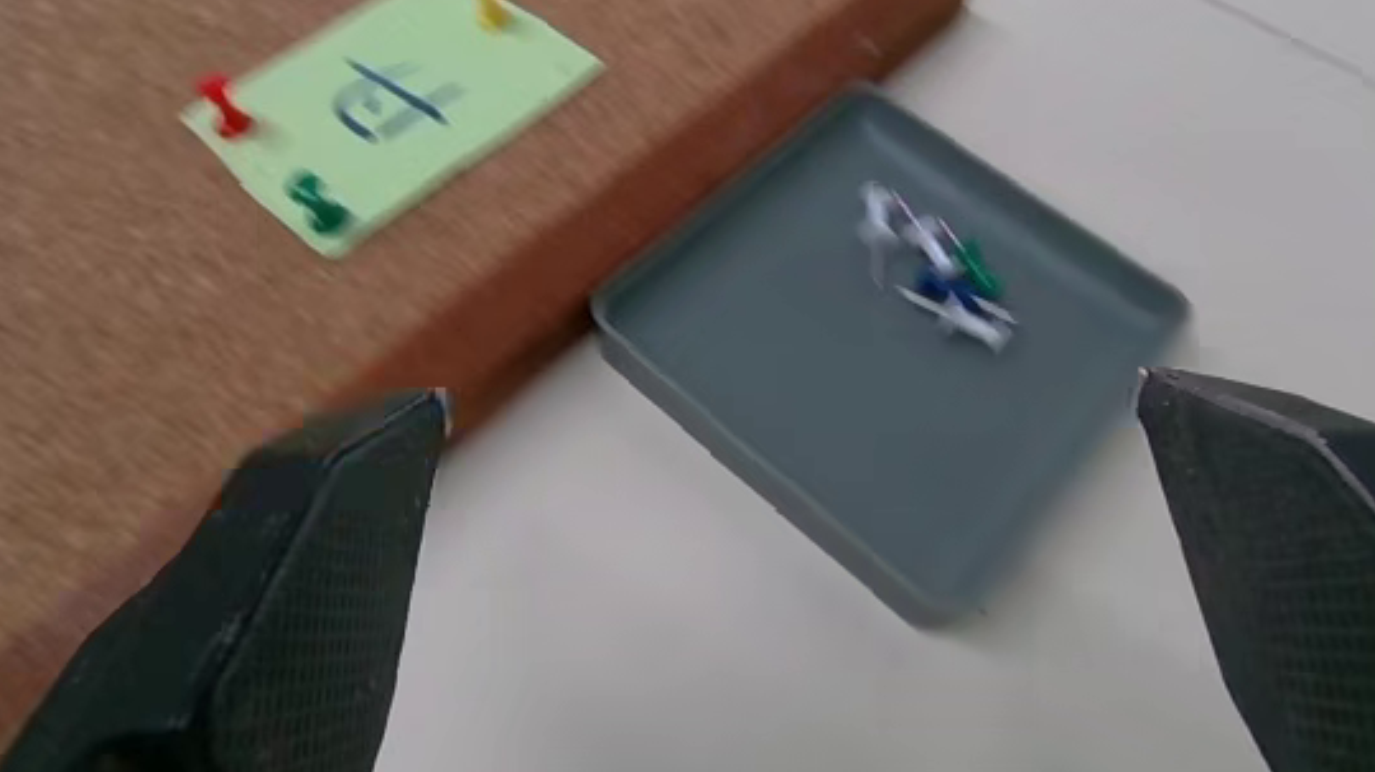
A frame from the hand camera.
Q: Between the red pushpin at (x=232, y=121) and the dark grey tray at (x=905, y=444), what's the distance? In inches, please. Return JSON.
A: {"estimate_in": 6.1}
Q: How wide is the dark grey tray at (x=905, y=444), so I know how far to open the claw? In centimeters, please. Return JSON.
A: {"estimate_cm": 9.0}
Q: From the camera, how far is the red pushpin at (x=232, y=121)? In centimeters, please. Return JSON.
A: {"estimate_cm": 20.9}
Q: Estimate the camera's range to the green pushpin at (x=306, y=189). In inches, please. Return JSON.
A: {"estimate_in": 8.0}
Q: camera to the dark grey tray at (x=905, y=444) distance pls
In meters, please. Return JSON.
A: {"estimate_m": 0.196}
